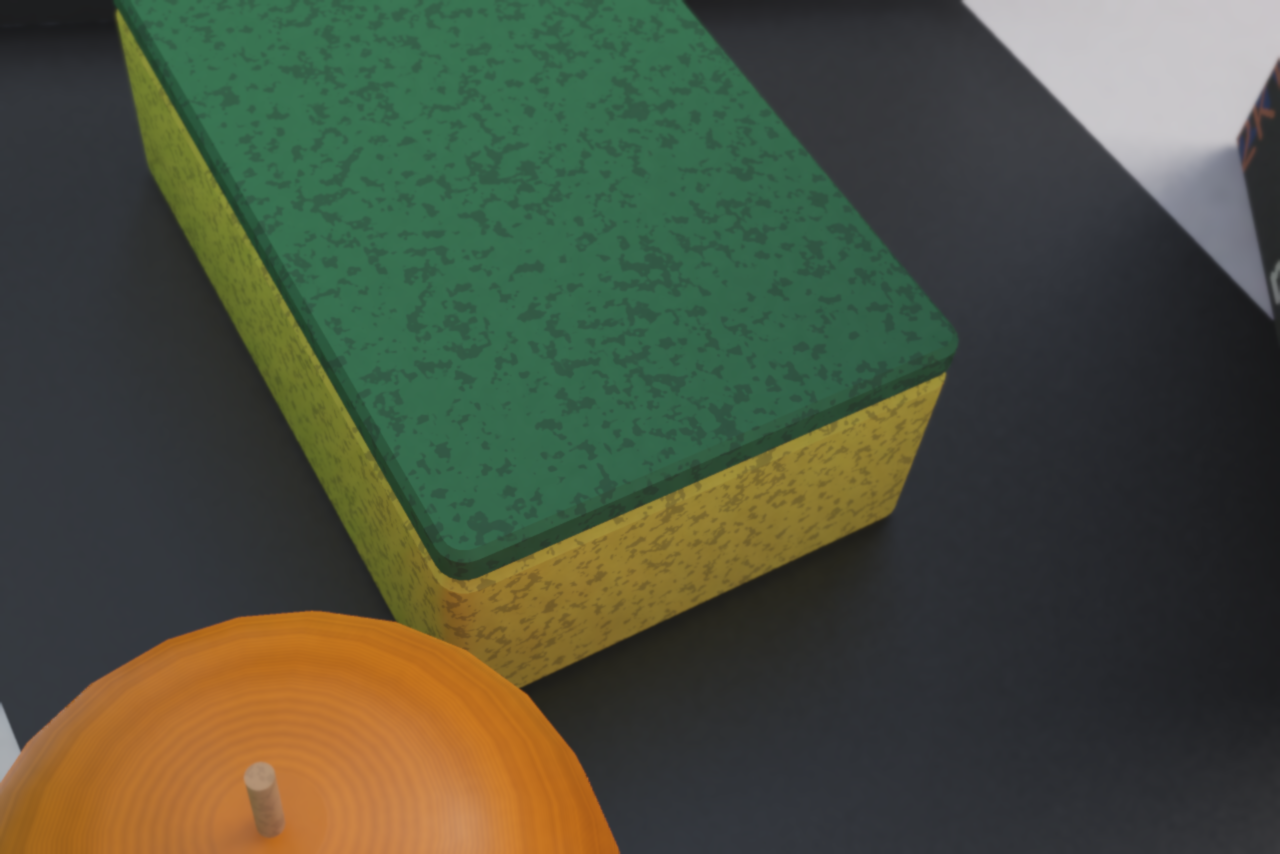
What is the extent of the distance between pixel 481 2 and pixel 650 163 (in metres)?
0.039

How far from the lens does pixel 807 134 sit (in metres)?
0.291

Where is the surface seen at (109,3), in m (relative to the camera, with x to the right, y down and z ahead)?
(-0.091, -0.073, 0.287)

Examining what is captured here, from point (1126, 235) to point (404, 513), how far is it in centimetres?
14.5

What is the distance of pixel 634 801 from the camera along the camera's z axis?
0.711 ft

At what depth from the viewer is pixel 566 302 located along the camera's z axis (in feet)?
0.693

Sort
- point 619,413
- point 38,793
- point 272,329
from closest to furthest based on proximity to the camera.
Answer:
point 38,793, point 619,413, point 272,329

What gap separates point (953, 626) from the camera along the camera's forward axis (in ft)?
0.775

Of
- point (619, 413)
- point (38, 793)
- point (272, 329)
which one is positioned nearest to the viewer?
point (38, 793)

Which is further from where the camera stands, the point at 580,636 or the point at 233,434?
the point at 233,434

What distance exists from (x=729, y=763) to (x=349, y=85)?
10.6 centimetres

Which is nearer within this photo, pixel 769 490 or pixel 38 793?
pixel 38 793

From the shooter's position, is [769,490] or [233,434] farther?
[233,434]

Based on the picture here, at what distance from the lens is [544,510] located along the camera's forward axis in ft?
0.633

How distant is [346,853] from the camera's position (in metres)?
0.146

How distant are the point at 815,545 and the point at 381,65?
91mm

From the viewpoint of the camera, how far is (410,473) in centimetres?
19.4

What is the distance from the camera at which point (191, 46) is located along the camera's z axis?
23.2 centimetres

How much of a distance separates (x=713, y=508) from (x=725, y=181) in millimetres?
46

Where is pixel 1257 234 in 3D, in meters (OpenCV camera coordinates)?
(0.105, -0.033, 0.285)

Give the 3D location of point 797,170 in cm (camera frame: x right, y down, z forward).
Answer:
(2.2, -3.5, 22.9)

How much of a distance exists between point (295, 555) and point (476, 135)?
6.3cm

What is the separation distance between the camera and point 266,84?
229 millimetres
